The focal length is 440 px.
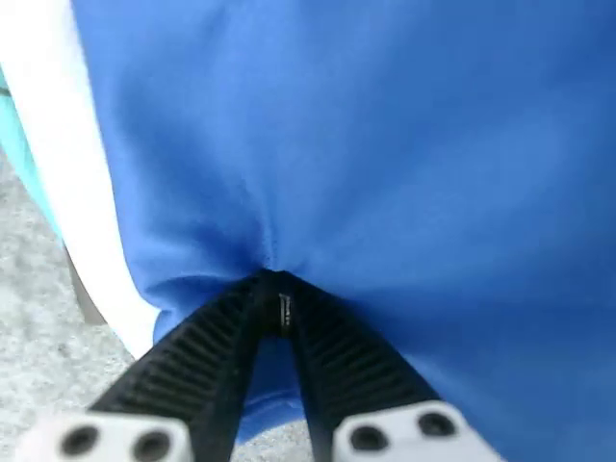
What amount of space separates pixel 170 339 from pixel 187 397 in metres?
0.018

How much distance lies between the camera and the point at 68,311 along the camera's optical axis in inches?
6.50

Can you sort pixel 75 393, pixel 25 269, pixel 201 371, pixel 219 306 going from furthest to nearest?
pixel 75 393 > pixel 25 269 > pixel 219 306 > pixel 201 371

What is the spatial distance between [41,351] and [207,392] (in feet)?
0.417

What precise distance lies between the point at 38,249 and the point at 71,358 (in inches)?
2.08

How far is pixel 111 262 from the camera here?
0.133 metres

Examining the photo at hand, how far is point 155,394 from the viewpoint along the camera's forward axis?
8.4 cm

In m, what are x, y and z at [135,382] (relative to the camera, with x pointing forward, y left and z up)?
(0.086, 0.033, -0.031)

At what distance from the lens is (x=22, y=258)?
0.504ft

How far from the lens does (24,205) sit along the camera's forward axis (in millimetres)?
143

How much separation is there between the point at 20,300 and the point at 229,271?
0.091m

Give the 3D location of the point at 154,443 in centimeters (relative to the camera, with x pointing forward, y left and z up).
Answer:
(7.4, 2.5, -3.7)

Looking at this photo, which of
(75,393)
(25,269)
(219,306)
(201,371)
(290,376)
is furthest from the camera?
(75,393)

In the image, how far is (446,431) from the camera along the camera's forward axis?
0.255ft

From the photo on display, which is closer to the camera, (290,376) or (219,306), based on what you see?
(219,306)

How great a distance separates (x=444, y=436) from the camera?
0.076m

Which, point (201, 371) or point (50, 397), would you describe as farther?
point (50, 397)

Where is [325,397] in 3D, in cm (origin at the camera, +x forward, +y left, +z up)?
(8.5, -0.5, -3.4)

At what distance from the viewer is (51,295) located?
0.162 m

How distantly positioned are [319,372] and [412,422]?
22 millimetres

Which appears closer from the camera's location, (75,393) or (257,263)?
(257,263)

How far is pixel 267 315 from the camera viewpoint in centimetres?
12.1
